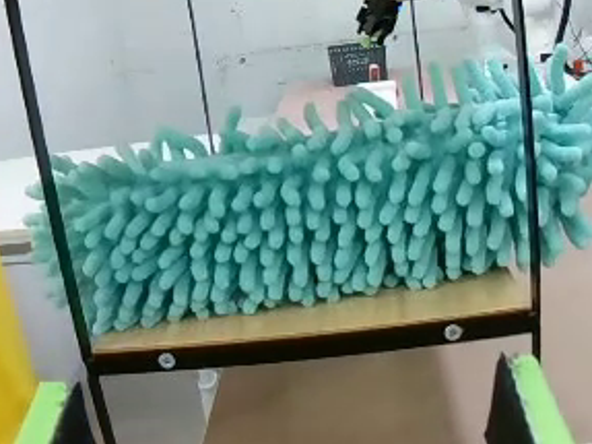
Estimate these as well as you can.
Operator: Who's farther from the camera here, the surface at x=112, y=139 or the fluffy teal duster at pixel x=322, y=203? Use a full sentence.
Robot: Comparing the fluffy teal duster at pixel x=322, y=203 and the surface at x=112, y=139, the more distant object is the surface at x=112, y=139.
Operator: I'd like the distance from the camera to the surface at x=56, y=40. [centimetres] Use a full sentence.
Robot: The estimated depth of the surface at x=56, y=40 from the camera is 272.2cm.
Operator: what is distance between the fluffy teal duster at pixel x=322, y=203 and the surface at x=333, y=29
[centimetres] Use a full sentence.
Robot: The distance of the fluffy teal duster at pixel x=322, y=203 from the surface at x=333, y=29 is about 339.6cm.
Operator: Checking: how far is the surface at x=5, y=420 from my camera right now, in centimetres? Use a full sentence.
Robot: From the viewpoint of this photo, the surface at x=5, y=420 is 59.9cm away.
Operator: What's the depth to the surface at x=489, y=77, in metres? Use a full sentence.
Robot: The distance between the lens and the surface at x=489, y=77 is 0.351m.
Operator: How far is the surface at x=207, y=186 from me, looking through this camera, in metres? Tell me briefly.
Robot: The camera is separated from the surface at x=207, y=186 by 0.340m.
